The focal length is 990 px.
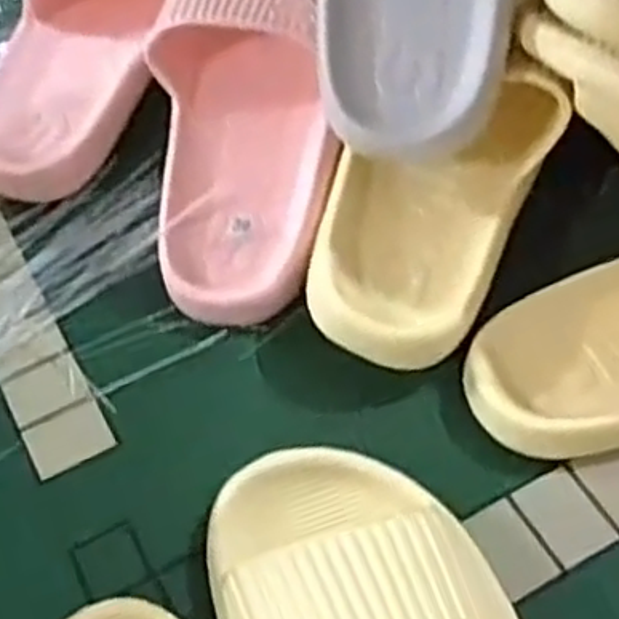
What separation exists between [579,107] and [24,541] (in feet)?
1.075

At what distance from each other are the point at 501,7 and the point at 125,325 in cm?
24.5

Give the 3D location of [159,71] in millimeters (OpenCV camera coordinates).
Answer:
(-81, -129, 526)

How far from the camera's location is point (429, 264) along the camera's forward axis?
48.6 centimetres

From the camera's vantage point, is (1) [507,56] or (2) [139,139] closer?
(1) [507,56]

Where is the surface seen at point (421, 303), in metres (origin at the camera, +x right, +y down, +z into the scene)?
(0.053, -0.003, 0.476)

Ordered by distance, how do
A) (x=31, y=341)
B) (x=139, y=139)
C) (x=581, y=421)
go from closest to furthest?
(x=581, y=421)
(x=31, y=341)
(x=139, y=139)

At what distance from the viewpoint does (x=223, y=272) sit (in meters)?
0.498

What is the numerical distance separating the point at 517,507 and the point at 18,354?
9.97 inches

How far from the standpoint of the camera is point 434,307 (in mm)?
468

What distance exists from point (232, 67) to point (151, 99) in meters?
0.059

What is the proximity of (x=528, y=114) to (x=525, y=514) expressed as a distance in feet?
0.670

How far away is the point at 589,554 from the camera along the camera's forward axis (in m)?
0.441

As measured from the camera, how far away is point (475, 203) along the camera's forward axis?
0.505 meters

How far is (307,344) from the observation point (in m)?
0.492

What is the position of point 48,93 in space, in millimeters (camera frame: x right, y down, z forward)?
(-156, -129, 579)

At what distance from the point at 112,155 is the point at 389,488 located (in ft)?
0.854

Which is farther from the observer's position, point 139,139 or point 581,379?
point 139,139

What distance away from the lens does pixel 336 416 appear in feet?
1.559

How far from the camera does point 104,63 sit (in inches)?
23.06

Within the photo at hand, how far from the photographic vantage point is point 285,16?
50.2cm

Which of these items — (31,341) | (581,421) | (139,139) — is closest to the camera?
(581,421)
